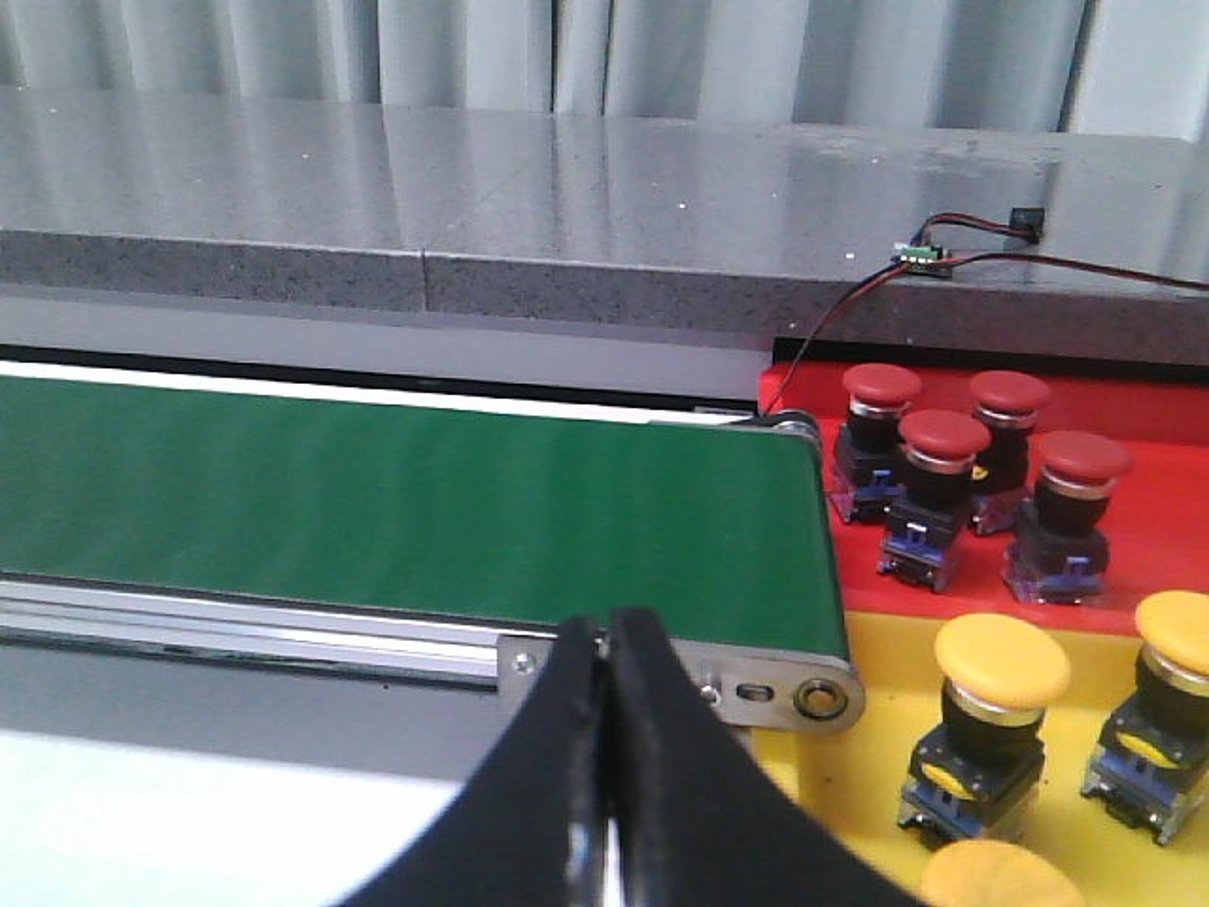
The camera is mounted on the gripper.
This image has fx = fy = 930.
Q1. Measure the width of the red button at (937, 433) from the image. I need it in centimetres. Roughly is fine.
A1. 4 centimetres, roughly.

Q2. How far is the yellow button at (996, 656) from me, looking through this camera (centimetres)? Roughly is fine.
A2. It's about 27 centimetres away.

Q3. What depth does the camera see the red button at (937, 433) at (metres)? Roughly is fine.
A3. That's 0.40 metres.

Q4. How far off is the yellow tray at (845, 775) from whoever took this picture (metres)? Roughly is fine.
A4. It's about 0.33 metres away.

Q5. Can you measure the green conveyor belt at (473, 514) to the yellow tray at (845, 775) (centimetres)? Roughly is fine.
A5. Best guess: 16 centimetres.

